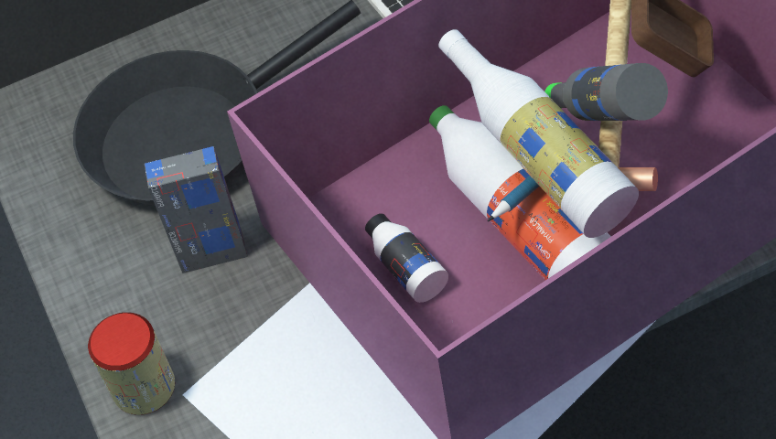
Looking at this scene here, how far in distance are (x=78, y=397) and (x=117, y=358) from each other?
1208mm

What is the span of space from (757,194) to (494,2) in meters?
0.400

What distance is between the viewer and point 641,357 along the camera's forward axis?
2773 mm

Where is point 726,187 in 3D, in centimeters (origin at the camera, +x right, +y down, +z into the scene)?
(35.7, -3.3, 164.7)

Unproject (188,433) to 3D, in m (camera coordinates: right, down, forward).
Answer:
(-0.224, 0.240, 1.752)

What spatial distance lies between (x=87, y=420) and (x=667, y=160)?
53.37 inches

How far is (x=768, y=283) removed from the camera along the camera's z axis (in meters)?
2.831

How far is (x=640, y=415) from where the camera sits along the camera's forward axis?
270.8 centimetres

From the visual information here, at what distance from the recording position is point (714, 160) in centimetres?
188.3

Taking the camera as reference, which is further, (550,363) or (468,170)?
(468,170)

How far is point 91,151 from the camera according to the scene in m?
1.975

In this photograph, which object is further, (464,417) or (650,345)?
(650,345)

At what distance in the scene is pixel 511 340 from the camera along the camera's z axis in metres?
1.588

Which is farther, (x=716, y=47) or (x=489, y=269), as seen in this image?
(x=716, y=47)

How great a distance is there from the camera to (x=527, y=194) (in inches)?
68.87

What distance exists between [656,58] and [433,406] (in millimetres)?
601

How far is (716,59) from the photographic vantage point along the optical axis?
6.468ft
